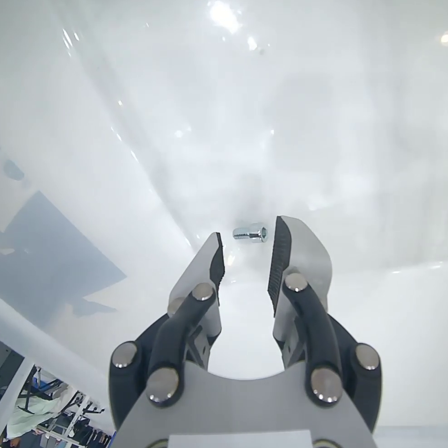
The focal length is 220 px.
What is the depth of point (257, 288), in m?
0.197
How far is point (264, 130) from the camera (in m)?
0.119
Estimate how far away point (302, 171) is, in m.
0.129
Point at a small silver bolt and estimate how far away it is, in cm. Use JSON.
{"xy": [256, 232], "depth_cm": 15.6}
